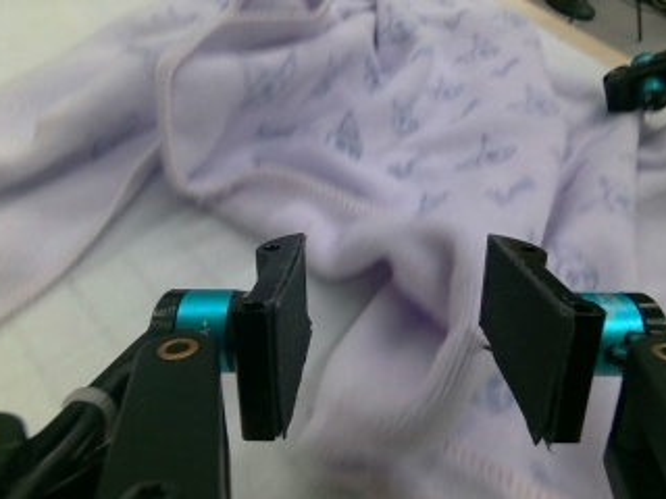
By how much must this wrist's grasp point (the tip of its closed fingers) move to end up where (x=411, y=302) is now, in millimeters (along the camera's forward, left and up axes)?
(49, -14, -12)

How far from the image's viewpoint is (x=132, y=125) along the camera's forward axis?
19.5cm

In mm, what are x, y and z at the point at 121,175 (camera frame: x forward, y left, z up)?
(193, 88, 31)

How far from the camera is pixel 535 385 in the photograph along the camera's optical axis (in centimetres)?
7.5

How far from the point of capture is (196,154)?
186mm

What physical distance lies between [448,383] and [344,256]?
0.222 ft

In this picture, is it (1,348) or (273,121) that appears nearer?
(1,348)

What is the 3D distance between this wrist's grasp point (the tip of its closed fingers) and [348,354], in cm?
4.6

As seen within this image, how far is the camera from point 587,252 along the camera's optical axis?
0.19m

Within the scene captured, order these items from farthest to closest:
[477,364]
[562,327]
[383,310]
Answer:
[383,310]
[477,364]
[562,327]

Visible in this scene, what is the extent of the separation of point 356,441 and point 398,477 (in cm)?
1.4

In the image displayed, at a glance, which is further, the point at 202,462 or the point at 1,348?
the point at 1,348

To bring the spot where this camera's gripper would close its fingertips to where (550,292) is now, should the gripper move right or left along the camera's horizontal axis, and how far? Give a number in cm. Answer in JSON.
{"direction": "right", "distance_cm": 2.3}

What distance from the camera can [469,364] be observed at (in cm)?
12.5

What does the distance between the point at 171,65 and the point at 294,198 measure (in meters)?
0.07

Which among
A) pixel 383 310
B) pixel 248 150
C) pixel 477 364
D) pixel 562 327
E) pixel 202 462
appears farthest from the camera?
pixel 248 150

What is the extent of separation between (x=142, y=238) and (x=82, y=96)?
64 mm

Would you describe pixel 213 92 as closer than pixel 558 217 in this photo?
Yes

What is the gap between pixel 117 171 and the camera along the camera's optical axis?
0.19 m

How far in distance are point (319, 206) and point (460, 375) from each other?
91 millimetres

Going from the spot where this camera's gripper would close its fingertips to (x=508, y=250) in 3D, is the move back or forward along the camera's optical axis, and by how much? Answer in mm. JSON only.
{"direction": "back", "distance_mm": 20}

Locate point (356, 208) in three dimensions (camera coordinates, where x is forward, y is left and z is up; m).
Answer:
(0.184, -0.010, 0.016)

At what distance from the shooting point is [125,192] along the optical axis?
0.19 meters

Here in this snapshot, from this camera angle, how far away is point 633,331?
0.07 metres

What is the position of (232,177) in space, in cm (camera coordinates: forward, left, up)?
(19.1, 4.2, 3.0)

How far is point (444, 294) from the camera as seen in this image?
0.15 m

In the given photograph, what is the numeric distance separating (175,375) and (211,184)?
5.27 inches
